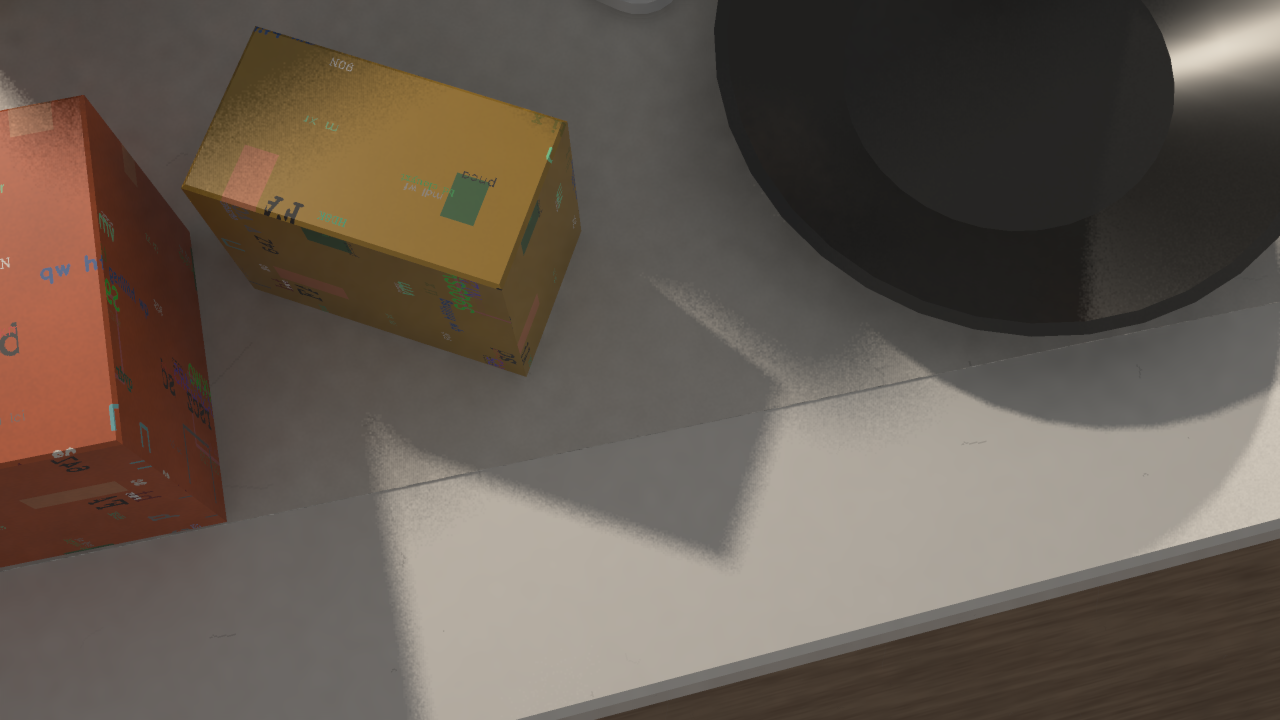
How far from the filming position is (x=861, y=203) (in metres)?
0.354

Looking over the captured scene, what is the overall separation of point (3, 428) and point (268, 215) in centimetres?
6.3

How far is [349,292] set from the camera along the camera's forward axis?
1.102ft

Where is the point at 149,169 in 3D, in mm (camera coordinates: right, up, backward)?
(-116, 45, -370)

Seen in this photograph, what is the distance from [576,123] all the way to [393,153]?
76 mm

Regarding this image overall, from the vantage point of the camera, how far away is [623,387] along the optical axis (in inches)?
13.90

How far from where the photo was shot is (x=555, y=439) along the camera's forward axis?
1.147 feet

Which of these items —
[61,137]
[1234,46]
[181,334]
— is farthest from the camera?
[1234,46]

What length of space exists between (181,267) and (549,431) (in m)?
0.090

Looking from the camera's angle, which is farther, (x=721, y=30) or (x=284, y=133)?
(x=721, y=30)

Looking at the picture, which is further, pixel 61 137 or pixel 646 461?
pixel 646 461

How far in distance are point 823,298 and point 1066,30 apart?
89mm

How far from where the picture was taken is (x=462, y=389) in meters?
0.353

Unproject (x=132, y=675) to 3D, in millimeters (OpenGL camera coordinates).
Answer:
(-109, -68, -336)

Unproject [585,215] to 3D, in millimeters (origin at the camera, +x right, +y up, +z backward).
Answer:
(-13, 34, -366)

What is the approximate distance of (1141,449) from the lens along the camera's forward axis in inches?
13.71

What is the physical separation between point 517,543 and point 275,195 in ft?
0.307

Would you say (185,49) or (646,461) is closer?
(646,461)

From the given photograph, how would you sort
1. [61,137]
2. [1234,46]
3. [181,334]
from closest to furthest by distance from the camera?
1. [61,137]
2. [181,334]
3. [1234,46]

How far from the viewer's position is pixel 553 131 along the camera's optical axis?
12.07 inches

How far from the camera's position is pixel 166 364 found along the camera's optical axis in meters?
0.319

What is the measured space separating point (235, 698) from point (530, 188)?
0.420 feet

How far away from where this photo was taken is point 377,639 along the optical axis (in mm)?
338
